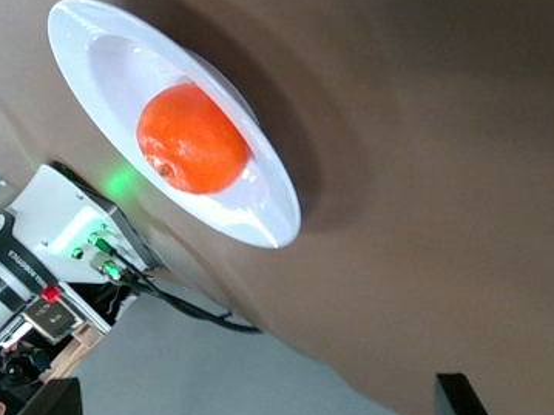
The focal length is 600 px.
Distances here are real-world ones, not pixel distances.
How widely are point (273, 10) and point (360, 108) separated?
0.224 feet

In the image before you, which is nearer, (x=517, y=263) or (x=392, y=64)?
(x=392, y=64)

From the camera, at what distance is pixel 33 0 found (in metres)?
0.489

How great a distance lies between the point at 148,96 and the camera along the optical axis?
0.451 metres

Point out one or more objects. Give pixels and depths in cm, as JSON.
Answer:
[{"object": "plate", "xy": [102, 53], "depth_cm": 40.8}]

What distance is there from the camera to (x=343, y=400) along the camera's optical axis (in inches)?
29.17

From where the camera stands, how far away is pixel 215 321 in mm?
854

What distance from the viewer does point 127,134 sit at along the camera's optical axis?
48.8 centimetres

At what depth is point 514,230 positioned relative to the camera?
0.306 m

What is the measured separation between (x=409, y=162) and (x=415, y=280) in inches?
5.03

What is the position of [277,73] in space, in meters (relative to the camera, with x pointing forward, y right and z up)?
(0.339, 0.000, 0.077)

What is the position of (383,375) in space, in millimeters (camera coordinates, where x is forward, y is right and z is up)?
(642, 113, -178)

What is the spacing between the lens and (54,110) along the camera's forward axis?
693mm

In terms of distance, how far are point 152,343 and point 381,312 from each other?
0.482 metres

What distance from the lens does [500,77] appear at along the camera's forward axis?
0.235 meters

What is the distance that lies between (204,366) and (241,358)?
0.177ft

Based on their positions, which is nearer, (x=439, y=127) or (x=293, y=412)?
(x=439, y=127)
